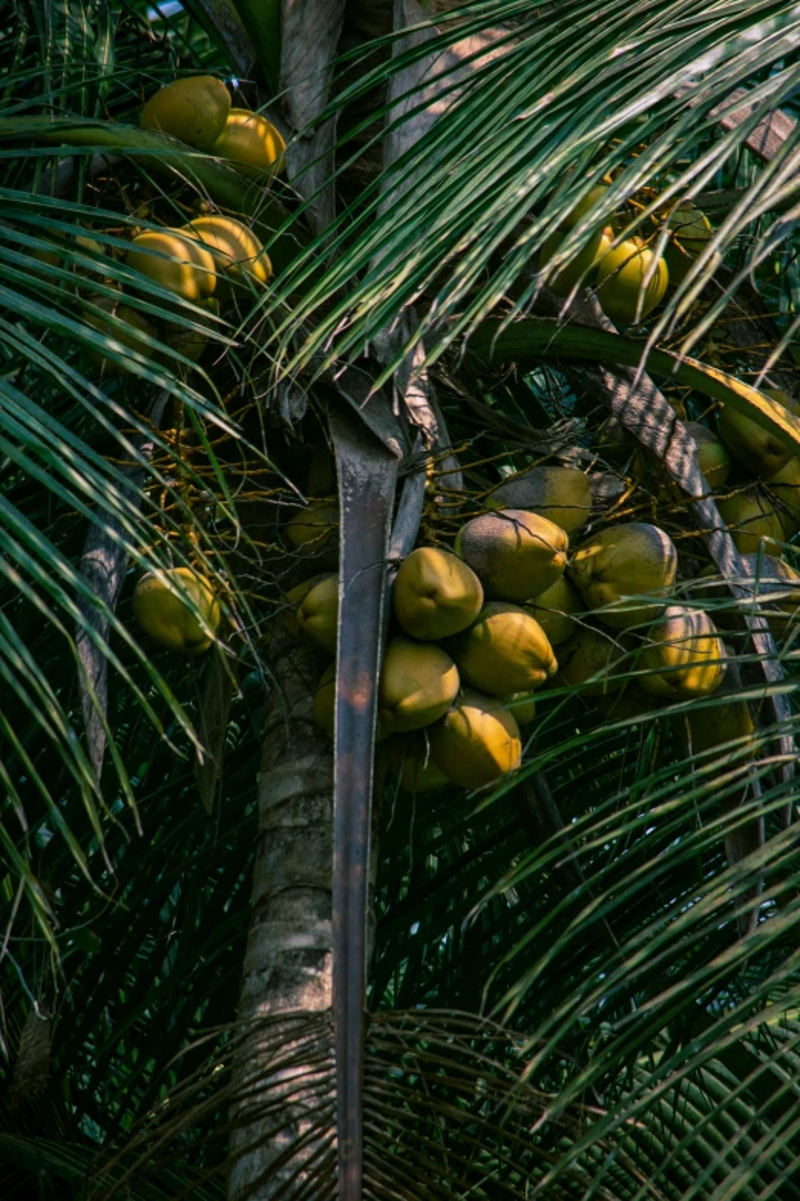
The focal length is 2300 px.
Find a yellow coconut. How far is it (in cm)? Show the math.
Pixel: (514, 552)
Edges: (455, 539), (566, 565)
Apparent size = √((566 - 455)² + (565 - 539)²) = 114 px
Real size ≈ 23.1 cm
Depth = focal length × real size / apparent size = 2300 × 23.1 / 114 = 466.1 cm
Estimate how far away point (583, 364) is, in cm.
505.4
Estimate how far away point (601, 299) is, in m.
5.019
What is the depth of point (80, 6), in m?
5.781
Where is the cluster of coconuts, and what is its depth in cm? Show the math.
Pixel: (514, 626)
Edges: (327, 669), (704, 611)
Apparent size = √((704 - 327)² + (669 - 611)²) = 381 px
Real size ≈ 77.6 cm
Depth = focal length × real size / apparent size = 2300 × 77.6 / 381 = 468.5 cm
